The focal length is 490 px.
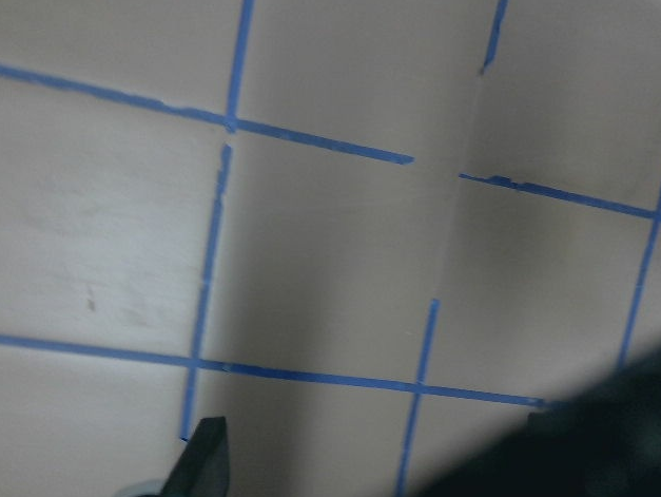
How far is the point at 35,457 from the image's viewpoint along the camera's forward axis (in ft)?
1.59

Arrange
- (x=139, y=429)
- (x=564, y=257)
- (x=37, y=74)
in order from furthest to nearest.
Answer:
(x=564, y=257)
(x=139, y=429)
(x=37, y=74)

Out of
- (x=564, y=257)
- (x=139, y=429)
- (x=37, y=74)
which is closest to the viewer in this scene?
(x=37, y=74)

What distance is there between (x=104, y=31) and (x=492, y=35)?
14.71 inches

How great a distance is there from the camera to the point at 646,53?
1.742 ft

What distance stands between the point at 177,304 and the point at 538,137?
41.5 cm

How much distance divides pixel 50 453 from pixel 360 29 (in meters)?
0.52

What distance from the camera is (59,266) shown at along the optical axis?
0.46 meters

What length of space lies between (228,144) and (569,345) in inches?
17.50

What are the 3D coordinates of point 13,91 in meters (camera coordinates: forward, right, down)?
(0.435, -0.282, -0.140)

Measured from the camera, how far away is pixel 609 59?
52.5 cm

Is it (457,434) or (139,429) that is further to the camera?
(457,434)

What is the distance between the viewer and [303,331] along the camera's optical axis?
51.2 centimetres

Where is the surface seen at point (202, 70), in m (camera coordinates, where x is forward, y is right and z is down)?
(0.459, -0.119, -0.166)

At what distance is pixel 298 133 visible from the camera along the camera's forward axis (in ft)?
1.58

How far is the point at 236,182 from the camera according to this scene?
47.9 cm

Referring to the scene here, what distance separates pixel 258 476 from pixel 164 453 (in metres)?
0.10

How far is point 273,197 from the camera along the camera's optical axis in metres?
0.49

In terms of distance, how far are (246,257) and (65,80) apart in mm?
227

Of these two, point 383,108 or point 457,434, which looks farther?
point 457,434

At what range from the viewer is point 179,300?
486mm

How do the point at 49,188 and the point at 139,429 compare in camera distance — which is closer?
the point at 49,188

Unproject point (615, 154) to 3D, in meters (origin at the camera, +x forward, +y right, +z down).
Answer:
(0.542, 0.317, -0.105)
